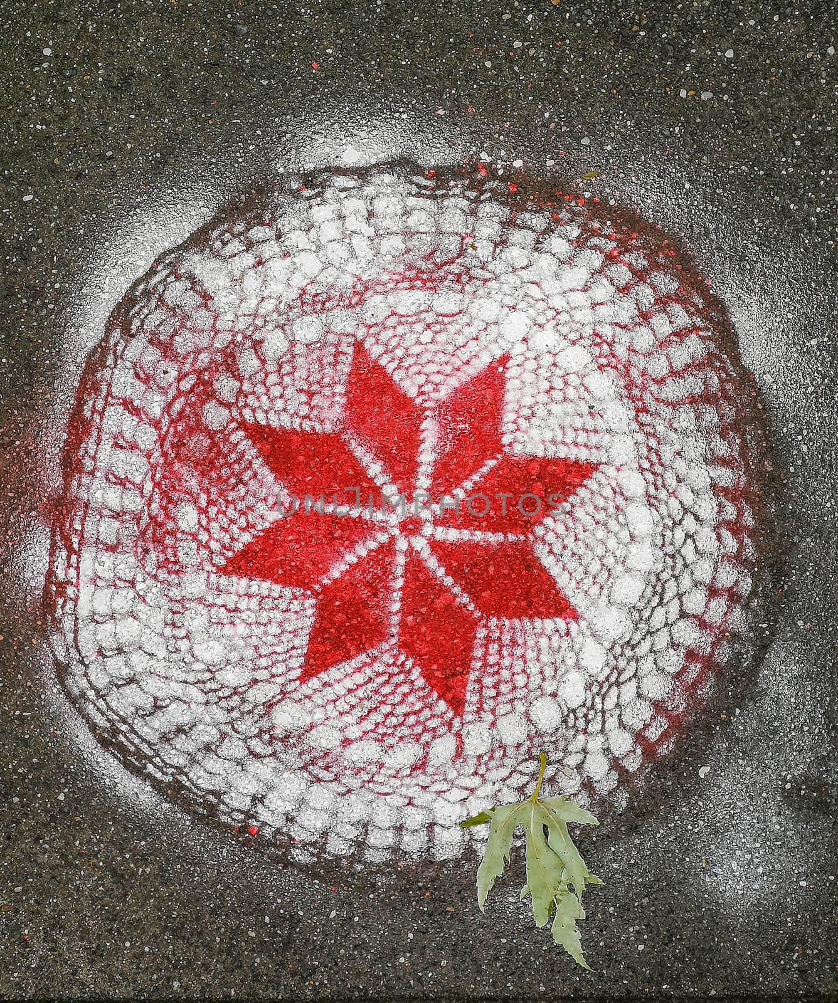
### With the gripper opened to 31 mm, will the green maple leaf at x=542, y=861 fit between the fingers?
no

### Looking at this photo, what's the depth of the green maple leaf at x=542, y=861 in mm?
~480 mm

